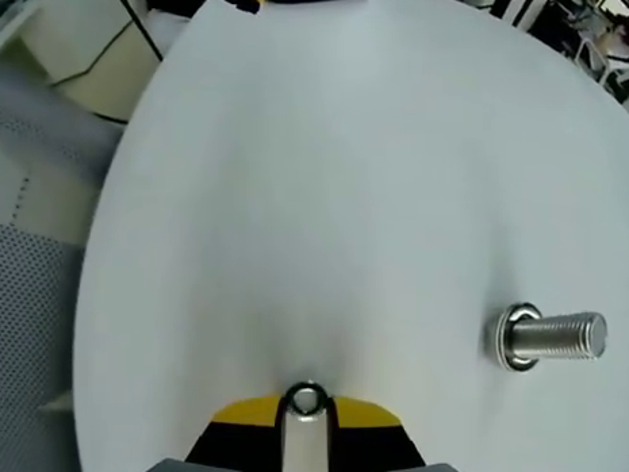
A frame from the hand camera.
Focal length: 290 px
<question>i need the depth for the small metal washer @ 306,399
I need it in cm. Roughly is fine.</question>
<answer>11 cm.</answer>
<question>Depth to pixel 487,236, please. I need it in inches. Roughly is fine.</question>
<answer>6 in.</answer>
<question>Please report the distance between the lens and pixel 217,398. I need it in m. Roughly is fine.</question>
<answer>0.11 m.</answer>
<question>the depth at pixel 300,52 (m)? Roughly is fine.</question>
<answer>0.19 m.</answer>
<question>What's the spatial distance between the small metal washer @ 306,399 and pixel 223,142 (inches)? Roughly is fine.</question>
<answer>6 in.</answer>
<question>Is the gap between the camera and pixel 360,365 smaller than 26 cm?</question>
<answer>Yep.</answer>
